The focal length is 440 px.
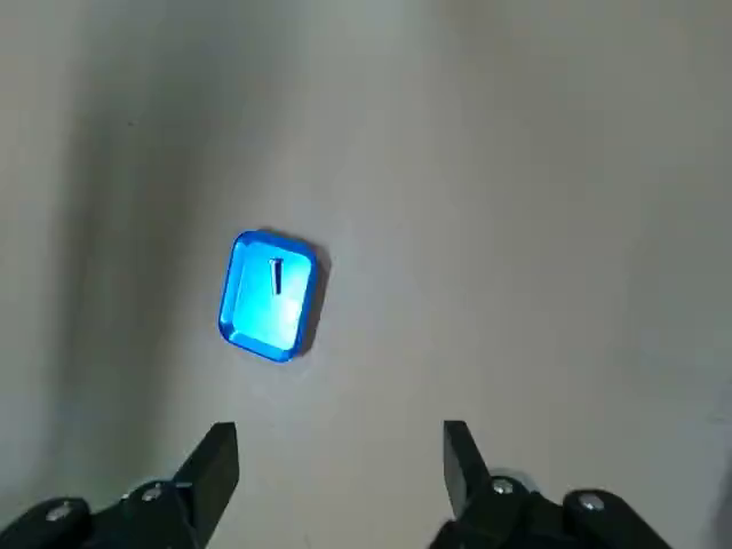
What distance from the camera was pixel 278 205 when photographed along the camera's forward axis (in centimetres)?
39.7

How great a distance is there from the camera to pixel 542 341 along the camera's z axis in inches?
12.68

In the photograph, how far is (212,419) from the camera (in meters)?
0.435

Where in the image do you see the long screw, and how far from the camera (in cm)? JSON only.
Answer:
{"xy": [276, 277], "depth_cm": 39.6}

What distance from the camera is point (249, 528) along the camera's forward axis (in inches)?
16.66

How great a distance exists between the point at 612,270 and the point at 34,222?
0.603m

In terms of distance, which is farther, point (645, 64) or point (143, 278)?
point (143, 278)

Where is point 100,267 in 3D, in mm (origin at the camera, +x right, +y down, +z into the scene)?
(-293, -10, 481)

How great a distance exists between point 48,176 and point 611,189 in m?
0.574

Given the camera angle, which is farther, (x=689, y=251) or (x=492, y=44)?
(x=492, y=44)

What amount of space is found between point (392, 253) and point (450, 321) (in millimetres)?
71

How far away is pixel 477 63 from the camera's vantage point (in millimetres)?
329

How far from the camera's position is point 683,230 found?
11.32 inches

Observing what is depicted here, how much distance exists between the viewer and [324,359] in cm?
38.7

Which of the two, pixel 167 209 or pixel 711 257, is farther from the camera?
pixel 167 209

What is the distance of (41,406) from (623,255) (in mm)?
631

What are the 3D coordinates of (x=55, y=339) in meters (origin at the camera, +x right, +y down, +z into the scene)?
(-0.364, 0.073, 0.512)

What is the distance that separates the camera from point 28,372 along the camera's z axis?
0.532 meters
